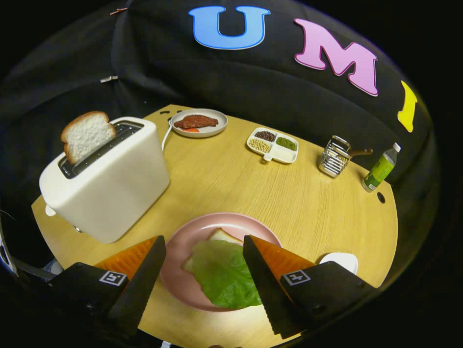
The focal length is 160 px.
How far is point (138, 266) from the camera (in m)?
0.084
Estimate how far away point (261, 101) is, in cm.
53.0
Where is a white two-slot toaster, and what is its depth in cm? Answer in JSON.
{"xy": [110, 185], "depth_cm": 18.6}
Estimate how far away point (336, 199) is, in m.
0.311
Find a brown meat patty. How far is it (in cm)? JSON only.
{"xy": [197, 122], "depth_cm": 52.4}
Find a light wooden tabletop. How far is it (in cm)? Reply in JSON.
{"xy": [233, 185], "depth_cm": 34.7}
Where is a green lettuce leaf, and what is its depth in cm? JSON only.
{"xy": [222, 271], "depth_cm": 19.1}
